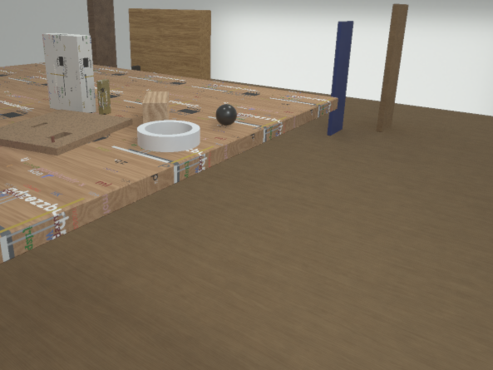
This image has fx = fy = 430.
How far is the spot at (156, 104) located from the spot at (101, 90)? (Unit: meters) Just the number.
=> 0.15
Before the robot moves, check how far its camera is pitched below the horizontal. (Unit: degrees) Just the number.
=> 23
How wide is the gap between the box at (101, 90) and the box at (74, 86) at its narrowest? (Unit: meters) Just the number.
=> 0.02
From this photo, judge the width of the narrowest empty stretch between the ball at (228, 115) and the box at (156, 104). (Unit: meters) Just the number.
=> 0.09
